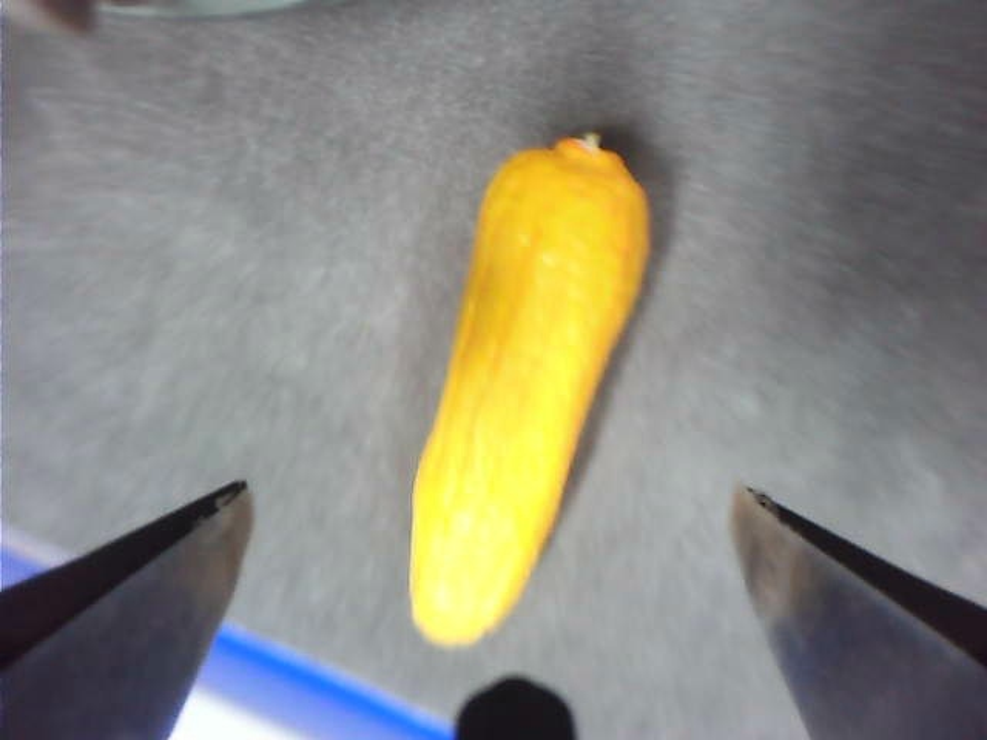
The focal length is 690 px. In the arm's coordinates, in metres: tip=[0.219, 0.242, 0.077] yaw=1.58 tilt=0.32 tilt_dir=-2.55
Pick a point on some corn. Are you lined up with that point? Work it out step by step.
Corn: at (525, 387)
Spot straight below the gripper: (530, 458)
Gap right in the picture ~ -0.002 m
Gap up in the picture ~ 0.018 m
Picture right, in the arm's axes = (cos(yaw), sin(yaw)) = (cos(1.58), sin(1.58)) = (-0.009, 1.000)
Picture up, in the arm's axes = (-sin(yaw), cos(yaw)) = (-1.000, -0.009)
Move = gap right * picture right + gap up * picture up = -0.002 * (-0.009, 1.000) + 0.018 * (-1.000, -0.009) = (-0.018, -0.002) m
New position = tip + move = (0.219, 0.242) + (-0.018, -0.002) = (0.201, 0.240) m
Distance to move = sqrt((-0.018)**2 + (-0.002)**2) = 0.018 m
Lined up (within 0.02 m)? 0.018 < 0.02, so yes
